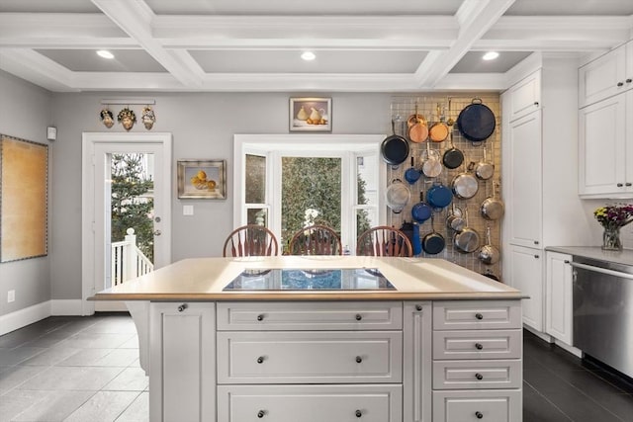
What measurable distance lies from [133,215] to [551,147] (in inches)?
170

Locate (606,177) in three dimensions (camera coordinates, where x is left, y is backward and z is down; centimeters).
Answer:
(-234, -296, -27)

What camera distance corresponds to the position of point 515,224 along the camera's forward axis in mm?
3764

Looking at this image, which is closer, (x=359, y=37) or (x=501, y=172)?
(x=359, y=37)

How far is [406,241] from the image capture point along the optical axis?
2.81m

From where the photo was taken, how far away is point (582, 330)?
281cm

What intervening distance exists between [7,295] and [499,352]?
422cm

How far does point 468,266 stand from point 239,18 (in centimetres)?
334

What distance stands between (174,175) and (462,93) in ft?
11.0

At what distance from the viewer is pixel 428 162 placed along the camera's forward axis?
3955 mm

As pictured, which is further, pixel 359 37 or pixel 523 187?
pixel 523 187

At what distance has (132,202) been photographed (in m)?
4.15

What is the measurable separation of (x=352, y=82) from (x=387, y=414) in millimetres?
3249

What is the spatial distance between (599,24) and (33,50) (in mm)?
4715

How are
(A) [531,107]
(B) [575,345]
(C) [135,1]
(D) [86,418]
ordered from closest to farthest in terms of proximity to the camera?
(D) [86,418] → (C) [135,1] → (B) [575,345] → (A) [531,107]

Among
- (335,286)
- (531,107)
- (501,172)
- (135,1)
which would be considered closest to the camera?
(335,286)

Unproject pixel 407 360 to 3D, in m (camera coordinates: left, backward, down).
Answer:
(-0.40, -1.59, 0.65)

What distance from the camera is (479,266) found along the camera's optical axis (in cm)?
411

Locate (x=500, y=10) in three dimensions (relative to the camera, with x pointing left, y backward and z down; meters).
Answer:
(-1.20, -2.40, -1.31)

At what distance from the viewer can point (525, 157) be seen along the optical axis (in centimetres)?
357

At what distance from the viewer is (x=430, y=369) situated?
159 centimetres

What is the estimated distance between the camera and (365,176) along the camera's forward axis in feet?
14.8

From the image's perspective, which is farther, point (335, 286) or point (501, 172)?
point (501, 172)
